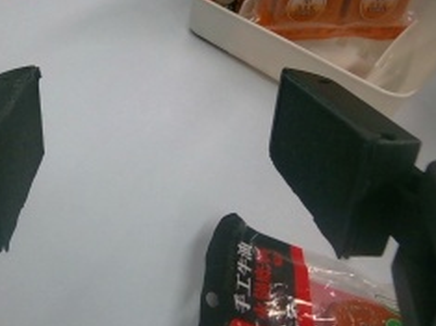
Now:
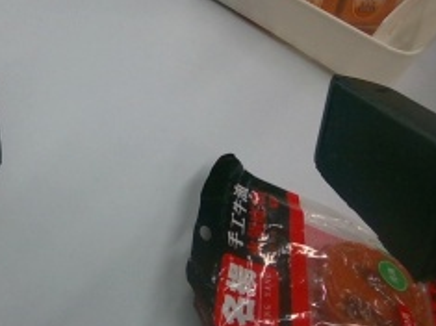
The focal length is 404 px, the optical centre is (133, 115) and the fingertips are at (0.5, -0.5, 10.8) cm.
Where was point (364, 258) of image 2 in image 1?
[371, 317]
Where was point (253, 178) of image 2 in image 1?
[256, 234]
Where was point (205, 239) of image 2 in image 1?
[212, 307]
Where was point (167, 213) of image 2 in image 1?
[173, 277]
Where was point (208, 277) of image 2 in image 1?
out of view
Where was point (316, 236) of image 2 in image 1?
[321, 293]
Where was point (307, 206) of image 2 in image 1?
[310, 260]
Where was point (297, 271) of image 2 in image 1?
out of view
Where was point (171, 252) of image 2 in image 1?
[180, 317]
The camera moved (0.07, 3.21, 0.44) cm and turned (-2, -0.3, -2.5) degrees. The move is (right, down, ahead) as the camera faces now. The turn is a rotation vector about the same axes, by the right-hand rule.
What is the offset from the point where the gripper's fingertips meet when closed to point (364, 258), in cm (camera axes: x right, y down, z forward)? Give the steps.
Same point in image 1: (371, 317)
Lens distortion: small
With the camera's turn undone = (371, 317) rotated by (2, 0.3, 2.5) degrees = (361, 310)
Parallax in y = 310 − 258 = 52 px
Pixels from centre = 310 − 115 = 195 px
Depth = (focal length × move down − pixels from centre × move ahead) / parallax = (404 × 3.21 − 195 × 0.44) / 52 = (1296.84 − 85.8) / 52 = 1211.04 / 52 = 23.3 cm
Right of the camera ≈ 13.5 cm
Down from the camera ≈ 8.4 cm
From the fingertips = (right, down, depth) − fingertips = (13.5, 8.4, 23.3) − (0.5, -0.5, 10.8) = (13.0, 8.9, 12.5) cm
Is that point where the fingertips would close? no
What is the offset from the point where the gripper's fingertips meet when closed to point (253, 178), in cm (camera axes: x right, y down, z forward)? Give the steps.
Same point in image 1: (256, 234)
Lens distortion: small
With the camera's turn undone = (256, 234) rotated by (2, 0.3, 2.5) degrees = (252, 224)
Parallax in y = 224 − 178 = 46 px
Pixels from centre = 224 − 115 = 109 px
Depth = (focal length × move down − pixels from centre × move ahead) / parallax = (404 × 3.21 − 109 × 0.44) / 46 = (1296.84 − 47.96) / 46 = 1248.88 / 46 = 27.1 cm
Right of the camera = (x − centre x) × depth / focal length = (253 − 133) × 27.1 / 404 = 8.0 cm
Down from the camera = (y − centre y) × depth / focal length = (178 − 115) × 27.1 / 404 = 4.2 cm
From the fingertips = (right, down, depth) − fingertips = (8.0, 4.2, 27.1) − (0.5, -0.5, 10.8) = (7.5, 4.7, 16.3) cm
Is that point where the fingertips would close? no
